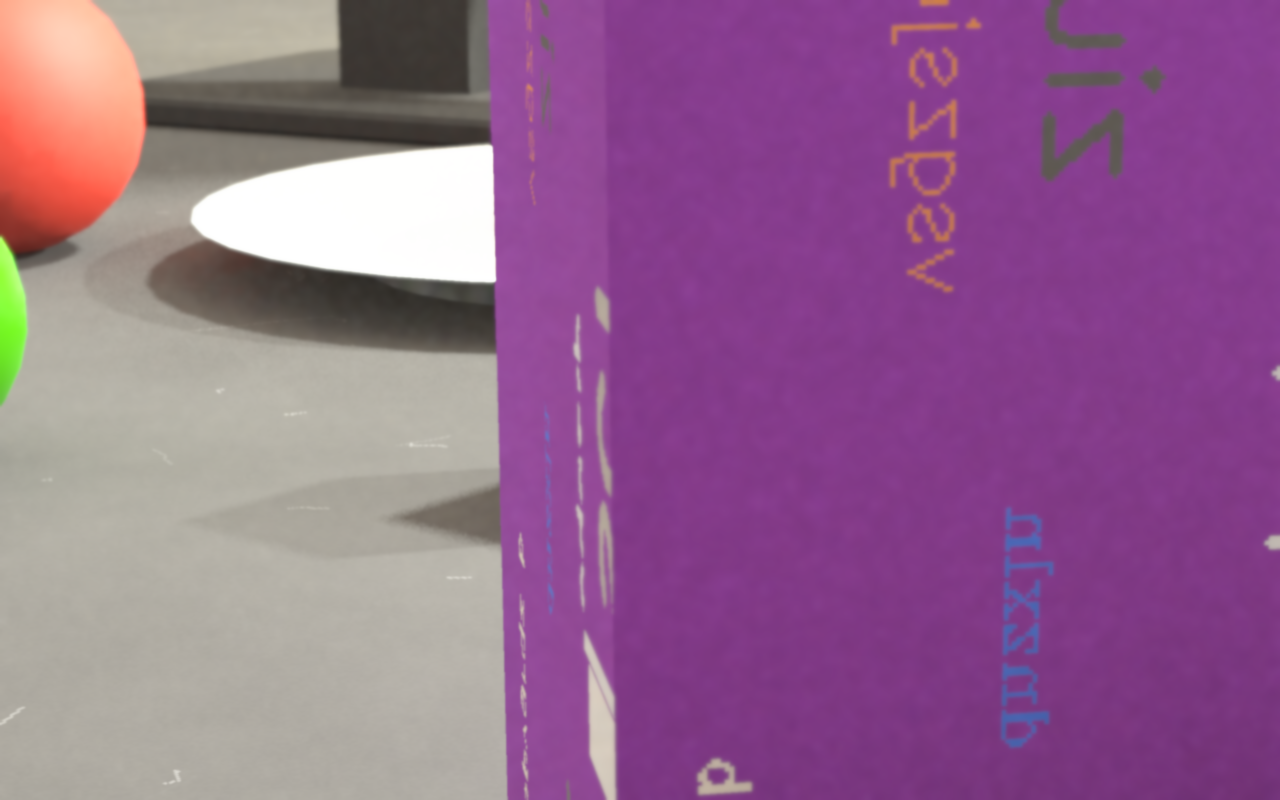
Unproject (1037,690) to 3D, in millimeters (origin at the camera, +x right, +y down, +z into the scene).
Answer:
(35, 25, 233)

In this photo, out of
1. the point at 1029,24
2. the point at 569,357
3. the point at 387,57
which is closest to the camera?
the point at 1029,24

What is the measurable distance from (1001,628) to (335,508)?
24.2cm

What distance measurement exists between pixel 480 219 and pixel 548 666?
1.472ft

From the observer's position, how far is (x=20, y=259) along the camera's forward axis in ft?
2.26

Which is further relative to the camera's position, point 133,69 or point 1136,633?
point 133,69

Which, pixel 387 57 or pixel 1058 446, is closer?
pixel 1058 446

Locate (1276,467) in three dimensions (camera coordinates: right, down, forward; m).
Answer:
(0.055, 0.006, 0.232)

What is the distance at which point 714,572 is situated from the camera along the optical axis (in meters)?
0.23

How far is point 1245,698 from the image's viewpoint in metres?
0.24

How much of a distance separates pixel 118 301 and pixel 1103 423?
439mm

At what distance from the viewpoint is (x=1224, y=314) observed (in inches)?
8.96

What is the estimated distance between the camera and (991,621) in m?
0.23

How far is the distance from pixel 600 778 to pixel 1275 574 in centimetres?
6.2

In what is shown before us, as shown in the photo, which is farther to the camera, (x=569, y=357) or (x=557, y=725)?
(x=557, y=725)

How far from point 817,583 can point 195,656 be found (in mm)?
177

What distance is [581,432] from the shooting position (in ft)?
0.79

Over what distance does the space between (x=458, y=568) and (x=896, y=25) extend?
0.22 meters

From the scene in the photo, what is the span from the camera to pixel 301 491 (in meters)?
0.47

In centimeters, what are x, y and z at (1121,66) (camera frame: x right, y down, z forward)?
(4.0, -2.8, 22.1)

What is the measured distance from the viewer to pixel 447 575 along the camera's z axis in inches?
16.56

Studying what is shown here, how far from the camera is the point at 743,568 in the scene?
0.23 metres

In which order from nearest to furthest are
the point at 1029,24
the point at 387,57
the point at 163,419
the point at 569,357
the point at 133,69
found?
the point at 1029,24 < the point at 569,357 < the point at 163,419 < the point at 133,69 < the point at 387,57
